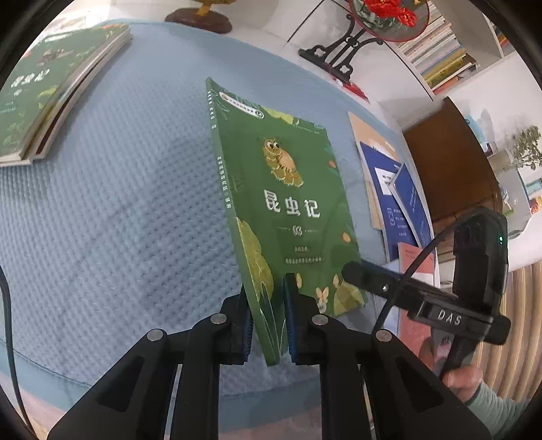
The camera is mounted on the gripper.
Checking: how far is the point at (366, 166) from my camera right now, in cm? Approximately 26.9 cm.
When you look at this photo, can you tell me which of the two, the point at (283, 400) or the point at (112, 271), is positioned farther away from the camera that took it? The point at (283, 400).
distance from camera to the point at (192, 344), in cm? Approximately 6.1 cm.
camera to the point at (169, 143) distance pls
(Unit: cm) Approximately 14.4 cm.
